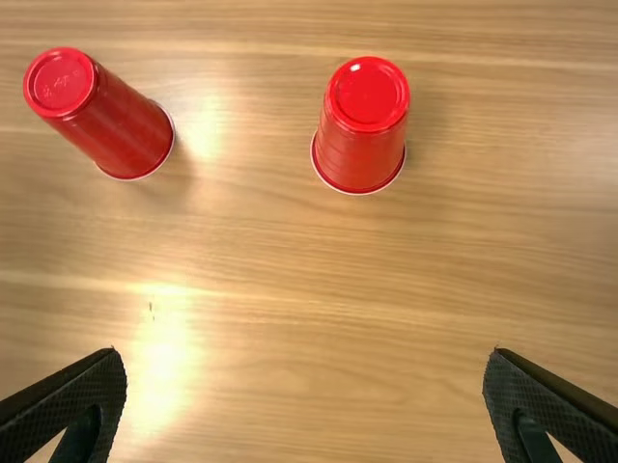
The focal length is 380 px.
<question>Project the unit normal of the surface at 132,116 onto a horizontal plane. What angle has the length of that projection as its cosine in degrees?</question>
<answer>6</answer>
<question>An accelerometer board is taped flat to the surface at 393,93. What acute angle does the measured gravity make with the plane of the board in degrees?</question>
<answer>86</answer>
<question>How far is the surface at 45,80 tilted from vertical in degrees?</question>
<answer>88</answer>
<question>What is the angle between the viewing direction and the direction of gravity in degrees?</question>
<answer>9</answer>
